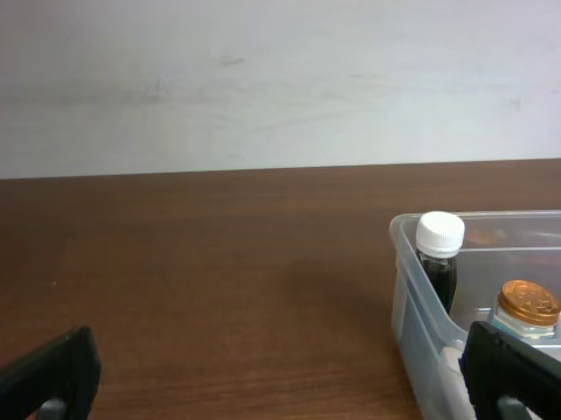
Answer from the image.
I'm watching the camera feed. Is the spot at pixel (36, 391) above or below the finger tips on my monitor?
Below
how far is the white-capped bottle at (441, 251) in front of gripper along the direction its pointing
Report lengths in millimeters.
Approximately 144mm
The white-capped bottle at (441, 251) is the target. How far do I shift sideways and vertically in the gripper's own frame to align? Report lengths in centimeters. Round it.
Right: 11cm, then down: 6cm
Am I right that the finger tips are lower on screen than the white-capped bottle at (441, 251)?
Yes
